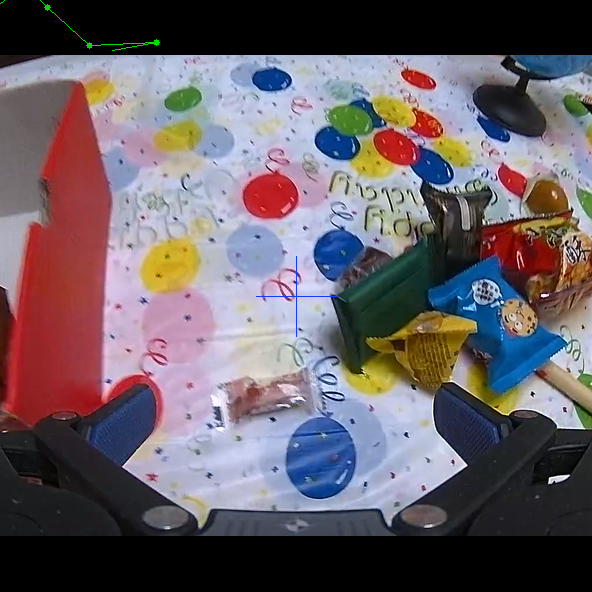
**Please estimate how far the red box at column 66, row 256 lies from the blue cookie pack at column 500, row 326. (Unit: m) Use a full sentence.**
Measured point to point, the red box at column 66, row 256 and the blue cookie pack at column 500, row 326 are 0.245 metres apart.

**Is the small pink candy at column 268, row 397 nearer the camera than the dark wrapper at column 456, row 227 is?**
Yes.

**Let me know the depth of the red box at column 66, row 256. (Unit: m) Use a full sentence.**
The red box at column 66, row 256 appears at a camera distance of 0.197 metres.

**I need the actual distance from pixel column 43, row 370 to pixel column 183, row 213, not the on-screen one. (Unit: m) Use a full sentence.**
Measured in 3D, the distance from pixel column 43, row 370 to pixel column 183, row 213 is 0.183 metres.

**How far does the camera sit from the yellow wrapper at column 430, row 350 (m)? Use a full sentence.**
The picture puts the yellow wrapper at column 430, row 350 at a depth of 0.237 metres.

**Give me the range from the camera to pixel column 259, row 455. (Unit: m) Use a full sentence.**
Measured from the camera, pixel column 259, row 455 is 0.224 metres away.

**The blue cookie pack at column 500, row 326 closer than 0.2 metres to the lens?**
No.

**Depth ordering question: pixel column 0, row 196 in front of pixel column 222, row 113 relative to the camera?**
Yes.

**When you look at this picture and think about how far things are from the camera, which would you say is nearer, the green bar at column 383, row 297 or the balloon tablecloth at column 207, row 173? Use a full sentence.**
Out of the green bar at column 383, row 297 and the balloon tablecloth at column 207, row 173, closest to the camera is the green bar.

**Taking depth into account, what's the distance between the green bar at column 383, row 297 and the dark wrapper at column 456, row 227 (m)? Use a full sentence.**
The dark wrapper at column 456, row 227 lies at a distance from the green bar at column 383, row 297 of about 0.079 metres.

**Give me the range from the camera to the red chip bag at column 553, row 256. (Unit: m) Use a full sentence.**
The red chip bag at column 553, row 256 is at a depth of 0.252 metres.

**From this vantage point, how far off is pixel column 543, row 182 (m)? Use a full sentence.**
By my estimate, pixel column 543, row 182 is 0.339 metres from the camera.

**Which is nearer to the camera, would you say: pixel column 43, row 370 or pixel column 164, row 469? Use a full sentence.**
Measured from the camera, the closer of pixel column 43, row 370 and pixel column 164, row 469 is pixel column 43, row 370.

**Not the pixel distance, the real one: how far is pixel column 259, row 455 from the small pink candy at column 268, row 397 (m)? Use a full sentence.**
The distance of pixel column 259, row 455 from the small pink candy at column 268, row 397 is about 0.032 metres.

